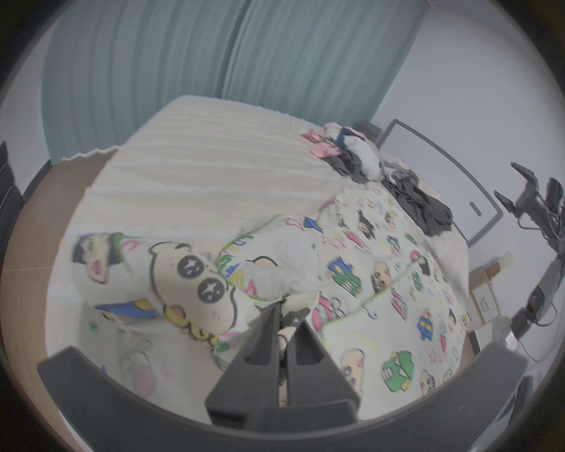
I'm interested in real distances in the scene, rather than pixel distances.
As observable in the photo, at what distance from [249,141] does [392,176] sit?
0.628 meters

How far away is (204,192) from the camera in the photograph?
0.197 meters

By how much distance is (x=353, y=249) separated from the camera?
0.666 feet

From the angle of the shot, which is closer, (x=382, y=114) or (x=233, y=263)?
(x=233, y=263)

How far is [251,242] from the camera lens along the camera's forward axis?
4.90 inches

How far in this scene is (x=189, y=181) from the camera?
0.202 metres

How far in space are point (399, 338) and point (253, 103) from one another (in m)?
1.514

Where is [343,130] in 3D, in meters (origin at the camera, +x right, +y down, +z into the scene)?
(0.236, -0.368, 0.508)

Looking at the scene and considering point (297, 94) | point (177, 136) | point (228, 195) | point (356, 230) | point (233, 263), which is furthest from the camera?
point (297, 94)

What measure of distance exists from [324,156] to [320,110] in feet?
4.227

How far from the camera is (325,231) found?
213mm

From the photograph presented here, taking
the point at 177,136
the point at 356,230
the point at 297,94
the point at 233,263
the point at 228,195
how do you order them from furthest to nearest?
the point at 297,94 > the point at 177,136 > the point at 356,230 > the point at 228,195 > the point at 233,263

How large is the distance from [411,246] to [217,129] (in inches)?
23.25

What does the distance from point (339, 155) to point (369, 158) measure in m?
0.099

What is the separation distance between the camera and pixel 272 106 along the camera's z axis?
111.1 cm

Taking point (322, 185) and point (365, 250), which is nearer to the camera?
point (365, 250)

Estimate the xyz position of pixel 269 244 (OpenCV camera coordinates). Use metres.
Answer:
(-0.011, 0.016, 0.127)

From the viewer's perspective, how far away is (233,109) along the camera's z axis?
2.012 ft

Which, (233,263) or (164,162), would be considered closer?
(233,263)

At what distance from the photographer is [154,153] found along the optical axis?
0.726ft

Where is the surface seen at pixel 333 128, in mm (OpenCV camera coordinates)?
(207, -393, 534)

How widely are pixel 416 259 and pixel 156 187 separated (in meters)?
0.493

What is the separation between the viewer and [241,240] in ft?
0.406
